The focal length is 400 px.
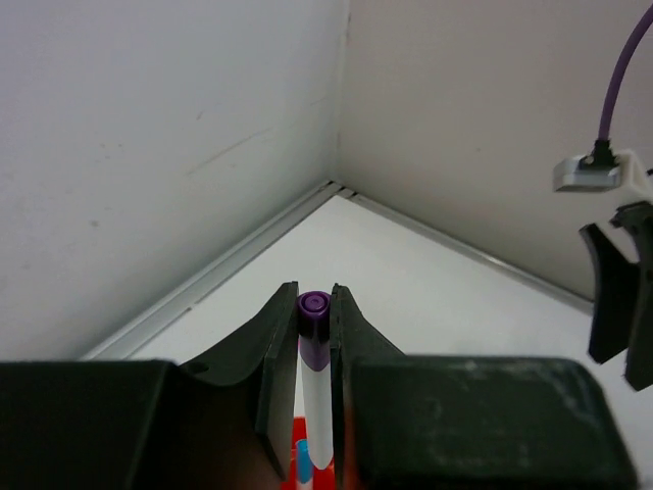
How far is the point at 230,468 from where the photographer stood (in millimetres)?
61

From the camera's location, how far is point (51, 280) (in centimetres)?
43.0

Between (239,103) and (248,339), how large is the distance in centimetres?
52.5

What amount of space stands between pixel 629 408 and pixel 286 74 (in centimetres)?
66.1

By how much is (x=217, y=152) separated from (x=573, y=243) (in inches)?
23.75

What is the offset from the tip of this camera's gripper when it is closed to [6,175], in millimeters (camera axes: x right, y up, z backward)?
(-281, 81, -203)

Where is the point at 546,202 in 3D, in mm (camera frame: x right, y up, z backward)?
(365, 72, -670)

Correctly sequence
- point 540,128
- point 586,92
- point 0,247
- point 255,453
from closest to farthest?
point 255,453
point 0,247
point 586,92
point 540,128

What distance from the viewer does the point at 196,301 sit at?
0.556m

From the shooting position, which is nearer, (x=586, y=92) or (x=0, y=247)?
(x=0, y=247)

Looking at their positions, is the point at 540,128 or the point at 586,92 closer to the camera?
the point at 586,92

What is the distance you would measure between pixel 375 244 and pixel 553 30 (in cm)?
40.0

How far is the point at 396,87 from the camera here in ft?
2.325

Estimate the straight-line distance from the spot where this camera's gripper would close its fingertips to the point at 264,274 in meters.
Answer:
0.467

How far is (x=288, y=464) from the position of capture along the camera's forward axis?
0.111 m

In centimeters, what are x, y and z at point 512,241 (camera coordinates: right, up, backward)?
(34.0, 0.7, -74.1)

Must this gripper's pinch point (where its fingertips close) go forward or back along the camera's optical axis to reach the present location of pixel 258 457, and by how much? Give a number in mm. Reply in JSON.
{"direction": "back", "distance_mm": 79}

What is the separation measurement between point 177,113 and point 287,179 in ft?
0.934

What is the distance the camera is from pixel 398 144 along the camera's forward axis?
76.7cm

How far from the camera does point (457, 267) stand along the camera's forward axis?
26.41 inches

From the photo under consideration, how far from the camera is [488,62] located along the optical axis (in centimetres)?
60.9

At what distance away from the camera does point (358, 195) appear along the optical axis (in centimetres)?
81.9

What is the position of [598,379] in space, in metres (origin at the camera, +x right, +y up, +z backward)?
(0.364, -0.181, -0.537)

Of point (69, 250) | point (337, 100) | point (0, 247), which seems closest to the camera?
point (0, 247)

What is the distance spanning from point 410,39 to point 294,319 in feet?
2.147

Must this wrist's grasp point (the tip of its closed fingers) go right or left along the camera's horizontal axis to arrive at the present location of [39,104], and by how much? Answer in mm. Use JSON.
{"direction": "left", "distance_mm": 251}
